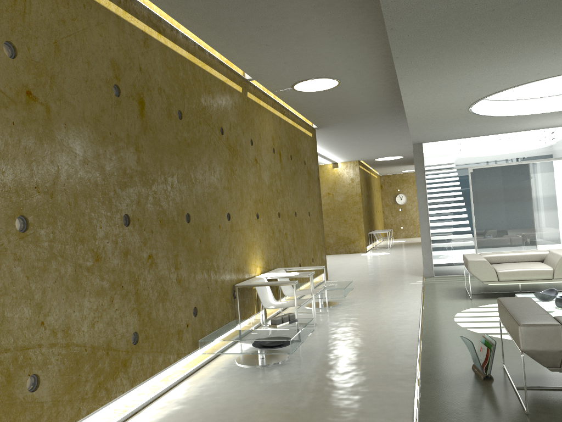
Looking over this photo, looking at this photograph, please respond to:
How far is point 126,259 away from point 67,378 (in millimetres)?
967

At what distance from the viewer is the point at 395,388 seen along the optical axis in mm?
3738

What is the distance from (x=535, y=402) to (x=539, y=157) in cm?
714

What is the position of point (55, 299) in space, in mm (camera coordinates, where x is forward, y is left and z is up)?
(2958, 1373, -535)

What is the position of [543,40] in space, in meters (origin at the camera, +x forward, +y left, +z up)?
(4.15, -2.24, 1.45)

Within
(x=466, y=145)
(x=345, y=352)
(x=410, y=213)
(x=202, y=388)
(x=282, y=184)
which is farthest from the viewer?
(x=410, y=213)

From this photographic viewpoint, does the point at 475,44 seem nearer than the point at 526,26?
No

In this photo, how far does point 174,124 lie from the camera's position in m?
4.58

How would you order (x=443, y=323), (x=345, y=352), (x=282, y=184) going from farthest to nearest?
(x=282, y=184) → (x=443, y=323) → (x=345, y=352)

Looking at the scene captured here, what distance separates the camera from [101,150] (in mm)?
3509

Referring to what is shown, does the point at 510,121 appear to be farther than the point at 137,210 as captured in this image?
Yes

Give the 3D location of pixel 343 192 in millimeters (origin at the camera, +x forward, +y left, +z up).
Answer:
(17484, -2257, 660)

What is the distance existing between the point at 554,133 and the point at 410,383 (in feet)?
23.9

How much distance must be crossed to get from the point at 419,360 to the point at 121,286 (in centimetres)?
266

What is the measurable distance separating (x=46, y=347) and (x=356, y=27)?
4130 millimetres

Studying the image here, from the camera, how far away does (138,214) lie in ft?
12.7

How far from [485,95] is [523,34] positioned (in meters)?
2.16

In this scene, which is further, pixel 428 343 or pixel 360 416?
pixel 428 343

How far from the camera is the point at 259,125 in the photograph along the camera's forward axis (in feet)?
23.0

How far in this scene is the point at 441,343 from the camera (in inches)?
192

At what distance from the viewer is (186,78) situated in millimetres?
4897

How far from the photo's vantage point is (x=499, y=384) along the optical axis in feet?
12.0

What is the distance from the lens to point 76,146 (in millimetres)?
3251
